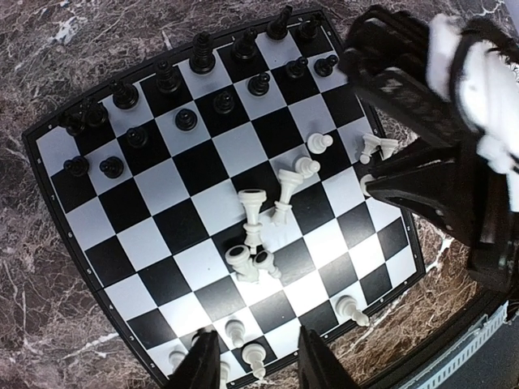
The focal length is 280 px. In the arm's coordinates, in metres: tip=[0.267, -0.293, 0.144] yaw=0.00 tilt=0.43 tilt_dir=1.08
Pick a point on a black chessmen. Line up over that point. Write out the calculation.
Black chessmen: at (125, 97)
Going straight down, the gripper lands at: (225, 262)
Gap right in the picture ≈ -0.070 m
Gap up in the picture ≈ 0.120 m
Picture right, in the arm's axes = (cos(yaw), sin(yaw)) = (cos(0.00), sin(0.00)) = (1.000, 0.000)
Picture up, in the arm's axes = (-sin(yaw), cos(yaw)) = (0.000, 1.000)
Move = gap right * picture right + gap up * picture up = -0.070 * (1.000, 0.000) + 0.120 * (0.000, 1.000) = (-0.070, 0.120) m
Goal = tip + move = (0.267, -0.293) + (-0.070, 0.120) = (0.197, -0.173) m
Length of the move = sqrt((-0.070)^2 + 0.120^2) = 0.139 m
Lined up already (within 0.02 m)? 0.139 >= 0.02, so no
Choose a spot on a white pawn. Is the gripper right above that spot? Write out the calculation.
White pawn: at (306, 166)
Going straight down, the gripper lands at: (225, 262)
Gap right in the picture ≈ 0.060 m
Gap up in the picture ≈ 0.070 m
Picture right, in the arm's axes = (cos(yaw), sin(yaw)) = (cos(0.00), sin(0.00)) = (1.000, 0.000)
Picture up, in the arm's axes = (-sin(yaw), cos(yaw)) = (0.000, 1.000)
Move = gap right * picture right + gap up * picture up = 0.060 * (1.000, 0.000) + 0.070 * (0.000, 1.000) = (0.060, 0.070) m
Goal = tip + move = (0.267, -0.293) + (0.060, 0.070) = (0.327, -0.223) m
Length of the move = sqrt(0.060^2 + 0.070^2) = 0.092 m
Lined up (within 0.02 m)? 0.092 >= 0.02, so no
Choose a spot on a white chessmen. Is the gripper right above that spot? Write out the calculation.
White chessmen: at (346, 305)
Going straight down, the gripper lands at: (225, 262)
Gap right in the picture ≈ 0.099 m
Gap up in the picture ≈ -0.046 m
Picture right, in the arm's axes = (cos(yaw), sin(yaw)) = (cos(0.00), sin(0.00)) = (1.000, 0.000)
Picture up, in the arm's axes = (-sin(yaw), cos(yaw)) = (0.000, 1.000)
Move = gap right * picture right + gap up * picture up = 0.099 * (1.000, 0.000) + (-0.046) * (0.000, 1.000) = (0.099, -0.046) m
Goal = tip + move = (0.267, -0.293) + (0.099, -0.046) = (0.366, -0.339) m
Length of the move = sqrt(0.099^2 + (-0.046)^2) = 0.109 m
Lined up (within 0.02 m)? 0.109 >= 0.02, so no
